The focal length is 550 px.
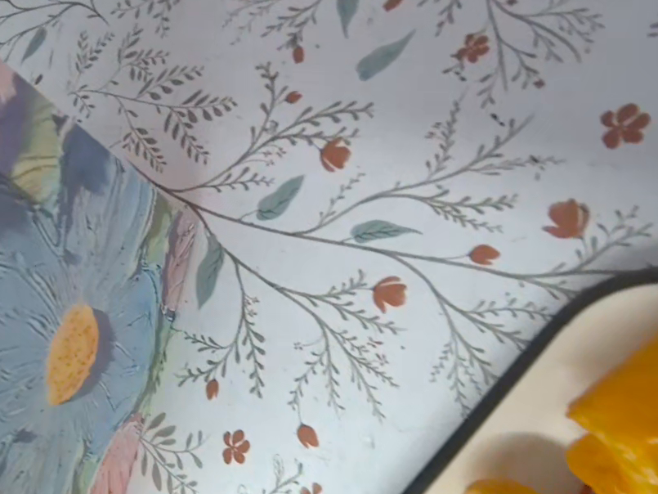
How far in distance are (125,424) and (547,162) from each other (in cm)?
22.3

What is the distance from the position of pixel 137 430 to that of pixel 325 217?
147mm

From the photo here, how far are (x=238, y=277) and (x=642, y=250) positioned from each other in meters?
0.173

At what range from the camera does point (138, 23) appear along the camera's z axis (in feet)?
1.222

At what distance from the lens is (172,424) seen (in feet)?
0.949

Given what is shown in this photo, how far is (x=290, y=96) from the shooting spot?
1.052ft

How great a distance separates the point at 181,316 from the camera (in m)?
0.305

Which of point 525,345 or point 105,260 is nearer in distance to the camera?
point 105,260

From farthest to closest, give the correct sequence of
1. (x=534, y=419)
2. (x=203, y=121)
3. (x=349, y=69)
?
(x=203, y=121) → (x=349, y=69) → (x=534, y=419)

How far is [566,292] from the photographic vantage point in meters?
0.257

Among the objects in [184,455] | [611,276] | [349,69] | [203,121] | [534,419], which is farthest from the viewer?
[203,121]

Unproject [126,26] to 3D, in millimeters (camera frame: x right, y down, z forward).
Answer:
(-142, -143, 375)

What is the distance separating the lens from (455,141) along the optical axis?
0.287m

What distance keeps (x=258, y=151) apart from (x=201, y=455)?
0.160 meters

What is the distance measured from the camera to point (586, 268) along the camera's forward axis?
0.258 metres

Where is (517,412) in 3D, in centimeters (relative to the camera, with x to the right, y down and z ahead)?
(6.9, 6.2, 23.7)

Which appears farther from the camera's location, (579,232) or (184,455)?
(184,455)

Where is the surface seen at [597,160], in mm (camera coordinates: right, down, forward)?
(103, -31, 268)

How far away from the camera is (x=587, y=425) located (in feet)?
0.680

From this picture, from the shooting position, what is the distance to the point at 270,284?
0.294 m

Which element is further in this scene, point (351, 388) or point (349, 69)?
point (349, 69)

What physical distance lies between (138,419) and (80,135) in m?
0.157

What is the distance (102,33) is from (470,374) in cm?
31.8
